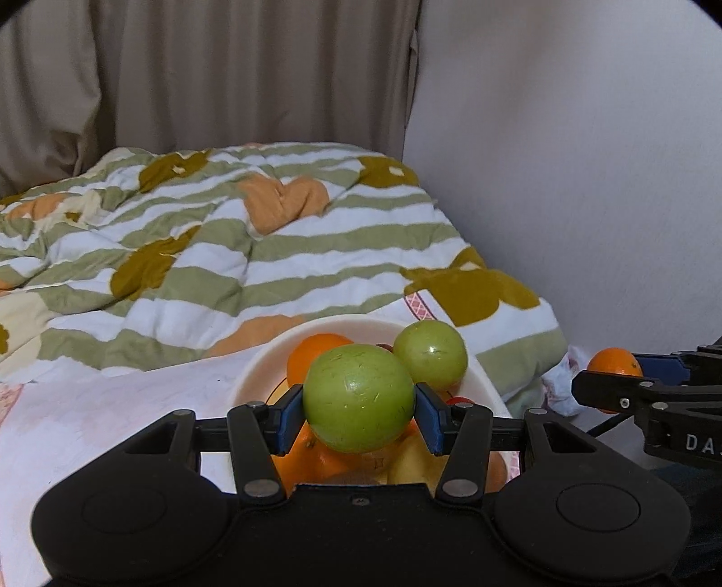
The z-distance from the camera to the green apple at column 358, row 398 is 129 mm.
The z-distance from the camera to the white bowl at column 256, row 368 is 233 mm.
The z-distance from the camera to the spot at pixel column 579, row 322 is 662 mm.
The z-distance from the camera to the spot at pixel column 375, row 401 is 129 mm.
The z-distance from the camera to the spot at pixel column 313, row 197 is 771 mm.
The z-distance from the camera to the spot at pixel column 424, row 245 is 723 mm.
